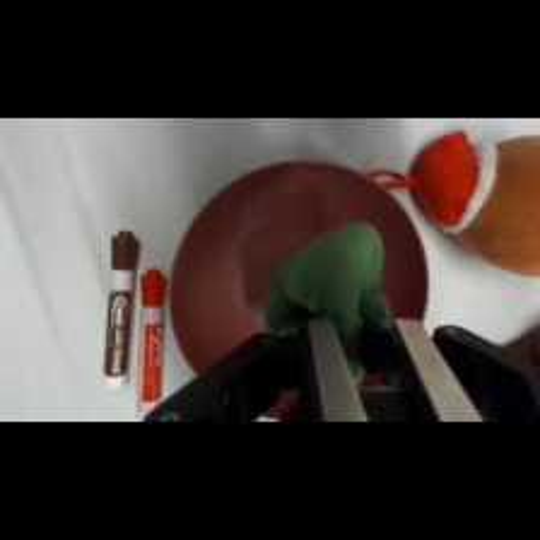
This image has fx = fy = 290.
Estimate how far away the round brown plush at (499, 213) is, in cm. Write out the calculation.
Physical size: about 8.8 cm
Edge pixels: (499, 145), (499, 266)
Apparent size = 266 - 145 = 121 px
Depth = focal length * physical size / apparent size = 290 * 8.8 / 121 = 21.1 cm
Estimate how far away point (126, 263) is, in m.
0.220
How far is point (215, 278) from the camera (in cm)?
22.6
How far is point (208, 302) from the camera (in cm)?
22.1
